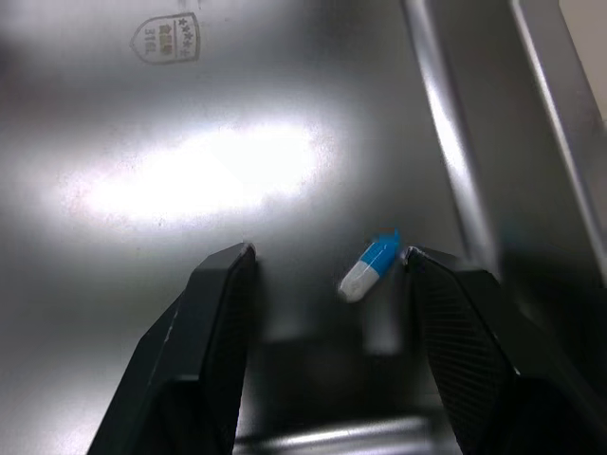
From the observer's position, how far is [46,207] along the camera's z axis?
109 millimetres

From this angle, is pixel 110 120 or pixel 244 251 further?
pixel 110 120

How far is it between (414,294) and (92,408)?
8.9cm

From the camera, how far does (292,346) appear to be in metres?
0.097

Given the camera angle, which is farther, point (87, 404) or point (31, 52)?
point (31, 52)

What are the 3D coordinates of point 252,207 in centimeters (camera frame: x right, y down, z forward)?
(-1.4, -0.7, 10.8)

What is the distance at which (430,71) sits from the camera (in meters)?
0.113

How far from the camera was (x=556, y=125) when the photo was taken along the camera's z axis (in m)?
0.080

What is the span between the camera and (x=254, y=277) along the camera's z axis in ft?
0.338

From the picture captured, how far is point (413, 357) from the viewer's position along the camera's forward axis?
0.314 ft

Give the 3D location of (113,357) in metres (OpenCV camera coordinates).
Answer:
(-0.050, 0.034, 0.098)

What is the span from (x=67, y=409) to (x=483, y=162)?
130 mm

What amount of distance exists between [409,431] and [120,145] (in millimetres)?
115

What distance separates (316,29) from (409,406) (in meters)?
0.115

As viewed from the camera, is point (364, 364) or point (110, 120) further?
point (110, 120)

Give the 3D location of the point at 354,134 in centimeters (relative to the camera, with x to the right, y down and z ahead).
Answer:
(1.6, -2.9, 11.1)

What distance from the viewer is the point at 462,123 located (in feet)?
0.357

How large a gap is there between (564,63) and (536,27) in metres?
0.011

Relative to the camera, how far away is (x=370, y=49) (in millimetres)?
115

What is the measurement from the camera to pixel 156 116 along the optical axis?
0.378 ft

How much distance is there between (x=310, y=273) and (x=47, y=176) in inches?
3.34
